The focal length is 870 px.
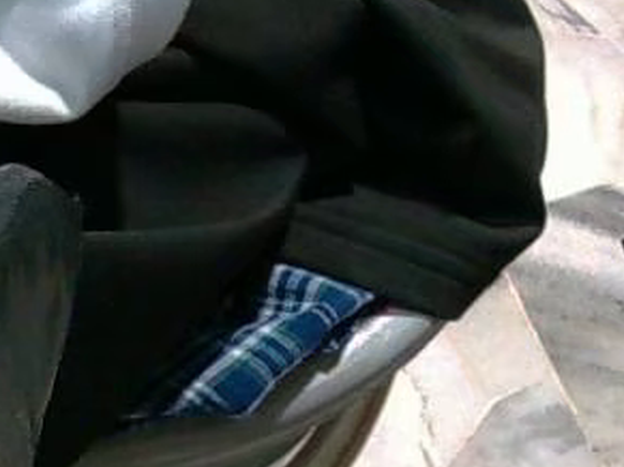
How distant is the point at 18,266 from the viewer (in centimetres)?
8.1

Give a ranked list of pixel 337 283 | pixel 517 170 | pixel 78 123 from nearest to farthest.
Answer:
pixel 78 123 < pixel 337 283 < pixel 517 170

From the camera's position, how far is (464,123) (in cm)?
25.0

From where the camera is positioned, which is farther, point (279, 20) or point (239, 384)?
point (279, 20)

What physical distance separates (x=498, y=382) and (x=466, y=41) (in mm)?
714

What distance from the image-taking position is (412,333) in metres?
0.232

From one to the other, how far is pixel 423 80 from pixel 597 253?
2.823ft

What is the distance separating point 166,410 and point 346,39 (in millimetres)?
111

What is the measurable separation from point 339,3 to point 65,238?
0.160m

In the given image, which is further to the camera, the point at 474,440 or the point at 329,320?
the point at 474,440

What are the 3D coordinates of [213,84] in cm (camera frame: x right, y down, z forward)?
(-2.5, -3.8, 22.0)

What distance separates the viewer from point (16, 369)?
8.2 cm

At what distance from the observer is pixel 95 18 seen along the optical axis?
0.547 ft

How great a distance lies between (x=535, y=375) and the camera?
0.941m

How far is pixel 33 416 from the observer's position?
0.297 feet

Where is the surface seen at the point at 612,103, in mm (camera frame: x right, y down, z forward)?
(417, -181, 1216)

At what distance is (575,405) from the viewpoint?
3.051 ft

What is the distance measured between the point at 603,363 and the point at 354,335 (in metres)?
0.811

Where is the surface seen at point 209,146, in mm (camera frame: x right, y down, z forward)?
(-26, -22, 215)

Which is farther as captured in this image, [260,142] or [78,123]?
[260,142]

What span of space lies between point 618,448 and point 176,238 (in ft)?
2.739

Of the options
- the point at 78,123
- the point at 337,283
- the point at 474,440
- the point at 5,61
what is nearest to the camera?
the point at 5,61

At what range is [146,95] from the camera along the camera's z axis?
0.211 metres
